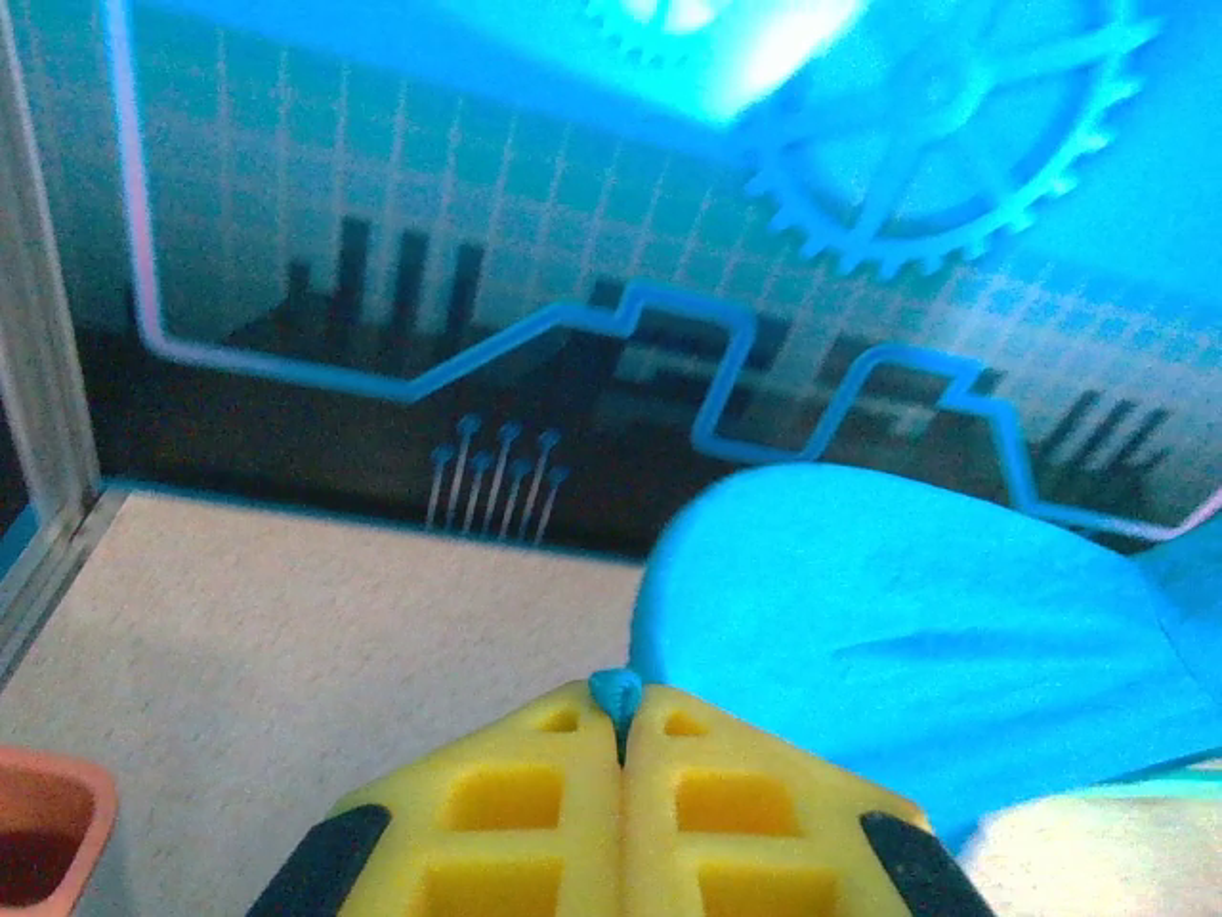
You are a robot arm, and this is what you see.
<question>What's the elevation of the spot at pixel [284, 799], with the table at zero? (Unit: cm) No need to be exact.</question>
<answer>Its height is 0 cm.</answer>
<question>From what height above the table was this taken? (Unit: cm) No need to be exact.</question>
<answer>It's 54 cm up.</answer>
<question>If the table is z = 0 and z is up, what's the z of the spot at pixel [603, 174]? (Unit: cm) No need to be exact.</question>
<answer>It's 37 cm up.</answer>
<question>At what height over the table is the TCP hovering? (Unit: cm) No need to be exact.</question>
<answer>I'd estimate 46 cm.</answer>
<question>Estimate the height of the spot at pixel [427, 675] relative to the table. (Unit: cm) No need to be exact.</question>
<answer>Its height is 0 cm.</answer>
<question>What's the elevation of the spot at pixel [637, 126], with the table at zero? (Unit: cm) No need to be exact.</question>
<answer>It's 41 cm up.</answer>
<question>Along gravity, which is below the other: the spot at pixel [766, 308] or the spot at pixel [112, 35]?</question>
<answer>It's the spot at pixel [766, 308].</answer>
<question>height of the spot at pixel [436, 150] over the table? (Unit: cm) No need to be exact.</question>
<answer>Its height is 36 cm.</answer>
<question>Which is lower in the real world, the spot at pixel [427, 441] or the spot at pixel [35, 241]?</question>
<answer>The spot at pixel [427, 441] is lower.</answer>
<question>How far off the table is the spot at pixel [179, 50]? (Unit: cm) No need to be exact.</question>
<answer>It's 38 cm up.</answer>
